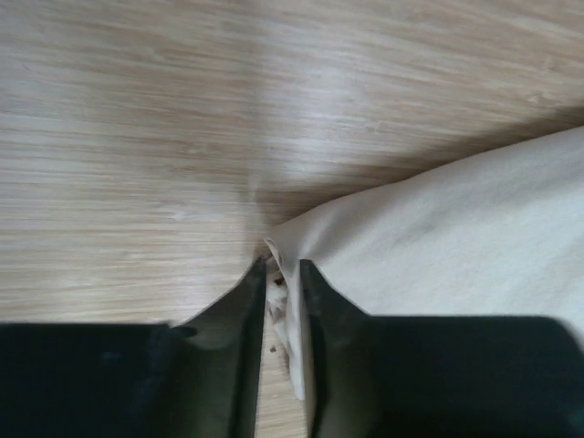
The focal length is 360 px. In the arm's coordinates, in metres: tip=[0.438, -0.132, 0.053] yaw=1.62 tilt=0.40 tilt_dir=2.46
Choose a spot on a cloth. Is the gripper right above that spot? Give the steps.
Cloth: pixel (479, 234)
Going straight down, the gripper lands at: (277, 247)
Error right in the image ≈ 0.108 m
Error up in the image ≈ -0.009 m (as if seen from straight overhead; perspective puts the point's pixel above the landing spot)
Image right, in the arm's axes = (cos(yaw), sin(yaw)) = (cos(1.62), sin(1.62)) = (-0.049, 0.999)
Image up, in the arm's axes = (-sin(yaw), cos(yaw)) = (-0.999, -0.049)
Move = error right * image right + error up * image up = 0.108 * (-0.049, 0.999) + (-0.009) * (-0.999, -0.049) = (0.004, 0.108) m
New position = tip + move = (0.438, -0.132) + (0.004, 0.108) = (0.442, -0.024) m
Distance to move = sqrt(0.004^2 + 0.108^2) = 0.108 m
Lined up (within 0.02 m)? 0.108 >= 0.02, so no
